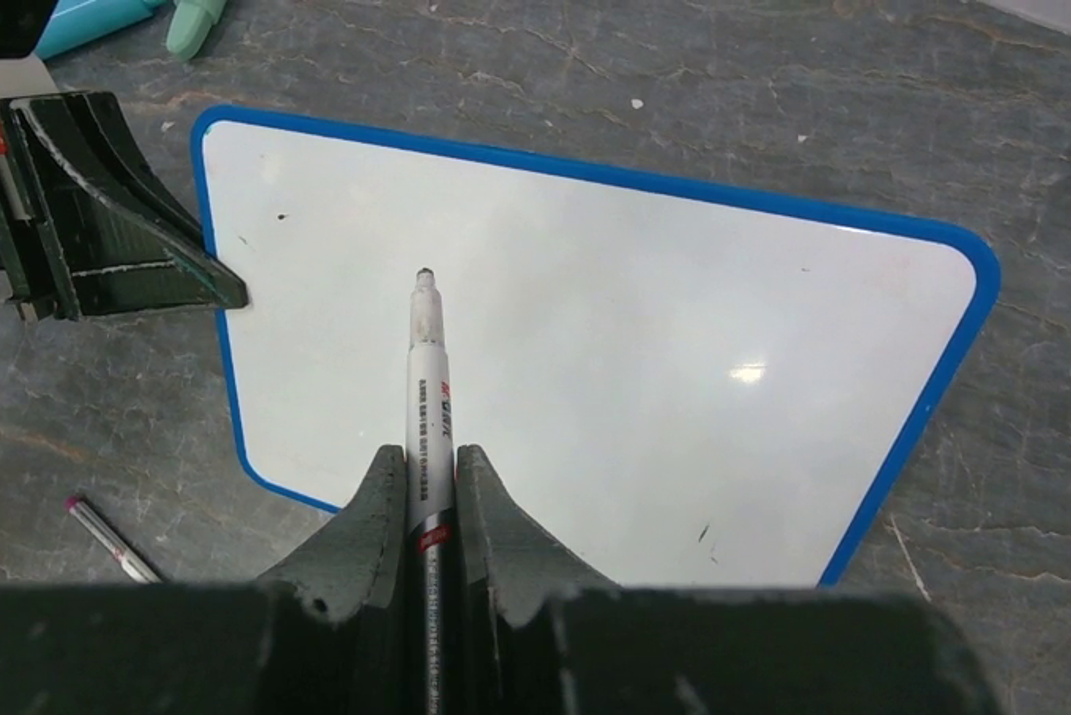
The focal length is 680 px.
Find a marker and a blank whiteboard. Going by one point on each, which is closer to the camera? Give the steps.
Marker: at (95, 521), depth ≈ 42.3 cm
Blank whiteboard: at (709, 332), depth ≈ 23.9 cm
Comparison: 23.9 < 42.3
Answer: blank whiteboard
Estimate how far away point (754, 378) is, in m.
0.24
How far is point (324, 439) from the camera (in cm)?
33.0
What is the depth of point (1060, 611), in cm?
32.5
